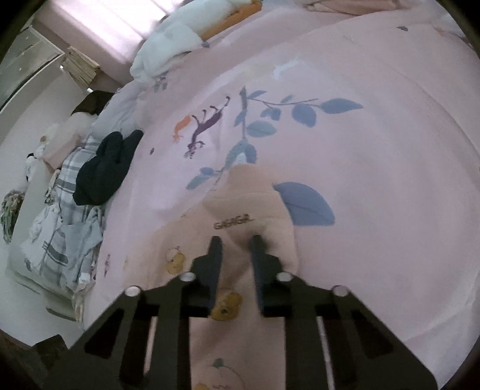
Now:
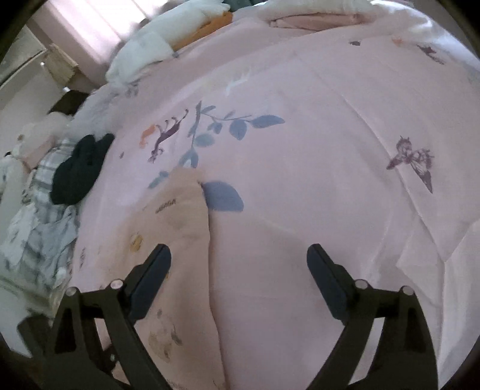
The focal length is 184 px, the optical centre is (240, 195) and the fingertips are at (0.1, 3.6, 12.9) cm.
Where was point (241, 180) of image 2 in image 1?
[327, 182]
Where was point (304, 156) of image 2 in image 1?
[402, 152]
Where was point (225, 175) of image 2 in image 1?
[302, 174]
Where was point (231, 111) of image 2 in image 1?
[289, 95]
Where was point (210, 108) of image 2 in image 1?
[258, 92]
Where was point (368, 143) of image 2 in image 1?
[458, 139]
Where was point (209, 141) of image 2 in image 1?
[268, 130]
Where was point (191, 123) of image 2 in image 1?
[236, 111]
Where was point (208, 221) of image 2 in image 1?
[294, 241]
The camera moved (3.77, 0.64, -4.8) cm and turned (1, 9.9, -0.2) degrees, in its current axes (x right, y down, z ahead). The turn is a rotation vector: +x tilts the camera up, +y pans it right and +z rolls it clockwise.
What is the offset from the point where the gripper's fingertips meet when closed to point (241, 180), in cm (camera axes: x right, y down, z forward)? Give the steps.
Same point in image 1: (327, 182)
Lens distortion: too large to triangulate
Estimated depth ≈ 17.5 cm
Right of the camera = (x - centre x) · depth / focal length = (241 - 240) · 17.5 / 184 = 0.1 cm
Down from the camera = (y - centre y) · depth / focal length = (180 - 195) · 17.5 / 184 = -1.4 cm
Offset = (right, down, depth) - fingertips = (0.1, -1.4, 17.5) - (0.1, 3.6, 12.9) = (0.0, -5.0, 4.6) cm
Would the fingertips close on that exact spot? no
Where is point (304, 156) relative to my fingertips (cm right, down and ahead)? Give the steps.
Same point in image 1: (402, 152)
Lens distortion: too large to triangulate
Estimated depth ≈ 15.6 cm
Right of the camera ≈ 5.7 cm
Down from the camera ≈ -3.6 cm
Offset = (right, down, depth) - fingertips = (5.7, -3.6, 15.6) - (0.1, 3.6, 12.9) = (5.6, -7.2, 2.7) cm
Would the fingertips close on that exact spot? no
